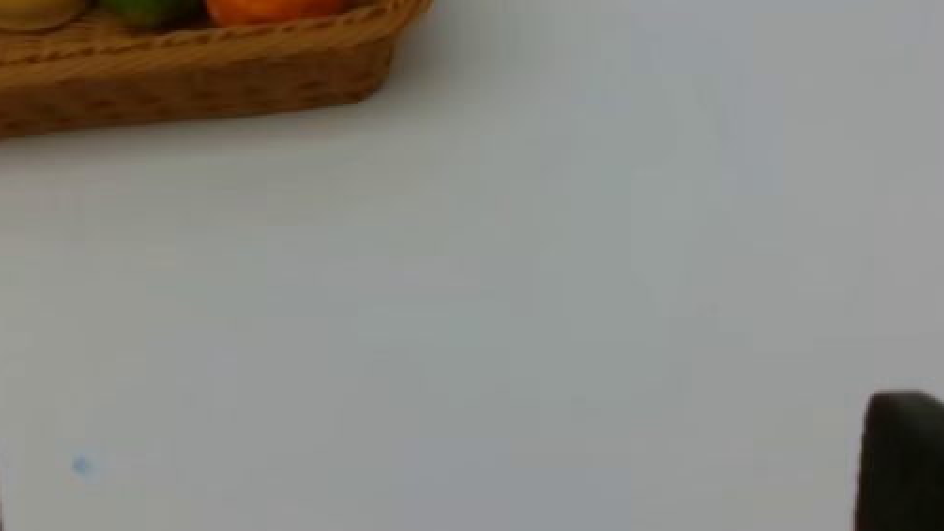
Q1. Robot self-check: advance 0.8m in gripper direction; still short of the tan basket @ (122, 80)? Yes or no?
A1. No.

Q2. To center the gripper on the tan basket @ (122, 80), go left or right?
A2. left

